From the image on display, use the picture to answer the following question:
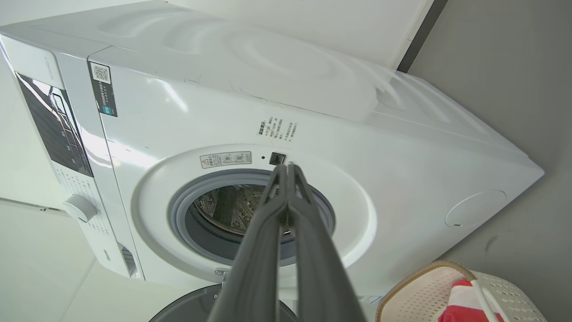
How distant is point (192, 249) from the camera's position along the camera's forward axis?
20.55 inches

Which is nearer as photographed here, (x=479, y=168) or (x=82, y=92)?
(x=82, y=92)

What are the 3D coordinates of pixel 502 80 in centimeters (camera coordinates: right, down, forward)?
(50.2, -17.8, 48.3)

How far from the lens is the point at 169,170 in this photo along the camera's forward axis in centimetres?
35.5

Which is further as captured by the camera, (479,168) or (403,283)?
(403,283)

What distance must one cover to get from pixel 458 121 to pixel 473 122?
75mm

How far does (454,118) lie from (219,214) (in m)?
0.646

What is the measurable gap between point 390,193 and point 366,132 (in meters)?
0.140

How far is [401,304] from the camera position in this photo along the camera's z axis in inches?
19.66

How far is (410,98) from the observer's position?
486mm

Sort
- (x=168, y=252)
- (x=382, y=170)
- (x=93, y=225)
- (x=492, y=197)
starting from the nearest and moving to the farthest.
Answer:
(x=382, y=170) → (x=492, y=197) → (x=93, y=225) → (x=168, y=252)

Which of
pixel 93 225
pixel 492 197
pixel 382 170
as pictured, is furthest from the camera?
pixel 93 225

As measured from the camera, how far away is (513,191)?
38.2 centimetres

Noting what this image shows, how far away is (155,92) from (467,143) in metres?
0.463

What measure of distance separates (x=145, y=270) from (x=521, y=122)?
3.039 feet

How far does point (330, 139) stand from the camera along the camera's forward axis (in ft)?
0.990

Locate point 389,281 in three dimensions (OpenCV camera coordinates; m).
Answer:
(0.292, 0.343, 0.602)

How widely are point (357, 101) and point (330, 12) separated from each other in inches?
20.99

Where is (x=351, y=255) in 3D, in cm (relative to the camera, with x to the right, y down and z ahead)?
(16.2, 23.2, 52.2)

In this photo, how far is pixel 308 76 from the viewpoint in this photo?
0.397 m

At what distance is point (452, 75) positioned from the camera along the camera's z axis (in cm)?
63.0

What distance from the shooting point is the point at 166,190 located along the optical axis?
38.8 cm

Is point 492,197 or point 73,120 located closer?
point 73,120
